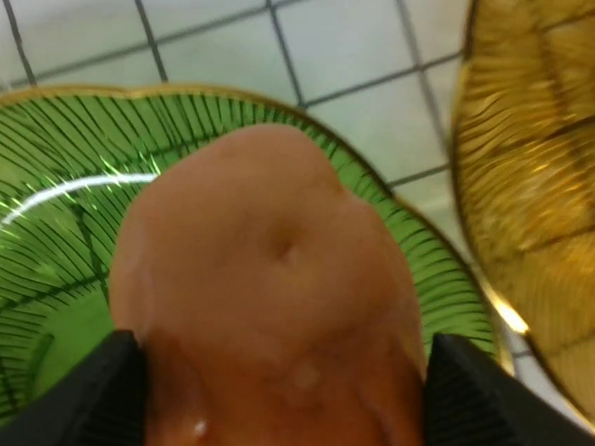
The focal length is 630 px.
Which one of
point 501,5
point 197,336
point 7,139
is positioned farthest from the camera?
point 501,5

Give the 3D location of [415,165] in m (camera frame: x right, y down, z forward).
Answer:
(0.046, -0.023, 0.248)

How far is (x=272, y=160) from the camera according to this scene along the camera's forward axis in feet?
0.379

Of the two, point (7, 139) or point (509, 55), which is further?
point (509, 55)

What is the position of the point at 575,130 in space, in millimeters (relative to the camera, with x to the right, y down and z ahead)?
(107, -36, 249)

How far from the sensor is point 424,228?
0.678 feet

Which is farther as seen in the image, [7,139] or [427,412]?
[7,139]

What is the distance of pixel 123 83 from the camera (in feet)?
0.787

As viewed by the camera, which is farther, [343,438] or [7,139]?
[7,139]

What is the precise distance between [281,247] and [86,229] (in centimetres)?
14.9

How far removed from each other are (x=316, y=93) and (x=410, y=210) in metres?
0.065

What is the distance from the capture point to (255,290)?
0.341 feet

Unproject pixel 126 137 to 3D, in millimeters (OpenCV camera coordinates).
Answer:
(-58, -29, 212)

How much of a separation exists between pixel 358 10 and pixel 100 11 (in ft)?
0.325

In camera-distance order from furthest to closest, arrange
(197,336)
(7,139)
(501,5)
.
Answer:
(501,5), (7,139), (197,336)

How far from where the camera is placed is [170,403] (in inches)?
4.04

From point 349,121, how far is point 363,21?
0.127 feet

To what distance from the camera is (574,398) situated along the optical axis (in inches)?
8.78

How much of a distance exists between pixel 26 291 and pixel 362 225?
6.68 inches

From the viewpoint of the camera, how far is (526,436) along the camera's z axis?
0.081m

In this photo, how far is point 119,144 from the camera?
0.703ft

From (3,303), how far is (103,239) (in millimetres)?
44

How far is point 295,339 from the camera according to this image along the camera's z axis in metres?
0.102
